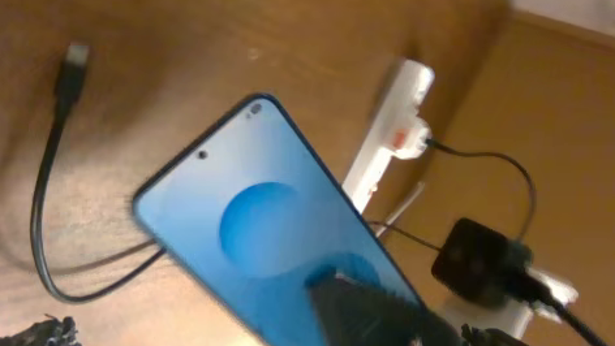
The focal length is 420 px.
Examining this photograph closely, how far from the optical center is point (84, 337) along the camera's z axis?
0.27 metres

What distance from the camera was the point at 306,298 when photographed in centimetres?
20.4

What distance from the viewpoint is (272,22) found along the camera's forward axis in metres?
0.28

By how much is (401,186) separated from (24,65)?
68.8 cm

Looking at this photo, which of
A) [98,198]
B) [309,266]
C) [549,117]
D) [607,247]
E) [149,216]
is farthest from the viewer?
[549,117]

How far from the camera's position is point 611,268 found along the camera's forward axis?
0.73 meters

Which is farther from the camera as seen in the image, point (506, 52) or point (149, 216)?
point (506, 52)

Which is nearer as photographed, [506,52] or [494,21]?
[494,21]

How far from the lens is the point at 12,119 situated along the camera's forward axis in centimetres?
17.4

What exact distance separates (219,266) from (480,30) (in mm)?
666

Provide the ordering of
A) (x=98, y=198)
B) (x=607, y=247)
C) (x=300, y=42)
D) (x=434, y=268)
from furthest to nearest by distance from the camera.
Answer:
(x=607, y=247), (x=300, y=42), (x=434, y=268), (x=98, y=198)

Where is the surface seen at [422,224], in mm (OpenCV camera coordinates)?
(240, 109, 900)

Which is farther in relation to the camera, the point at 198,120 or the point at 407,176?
the point at 407,176

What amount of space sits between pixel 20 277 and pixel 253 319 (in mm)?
129

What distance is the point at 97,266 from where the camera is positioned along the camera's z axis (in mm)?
253

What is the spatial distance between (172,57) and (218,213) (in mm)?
104

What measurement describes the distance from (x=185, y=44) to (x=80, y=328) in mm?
196

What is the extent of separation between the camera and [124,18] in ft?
0.65

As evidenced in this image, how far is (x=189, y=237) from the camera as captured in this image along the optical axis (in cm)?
17.0

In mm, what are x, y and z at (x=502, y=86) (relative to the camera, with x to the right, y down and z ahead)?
(370, -164, 841)

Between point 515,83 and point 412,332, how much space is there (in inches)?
29.55

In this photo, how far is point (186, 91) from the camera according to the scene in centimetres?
25.0

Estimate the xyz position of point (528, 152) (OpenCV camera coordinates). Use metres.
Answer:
(0.407, -0.036, 0.811)
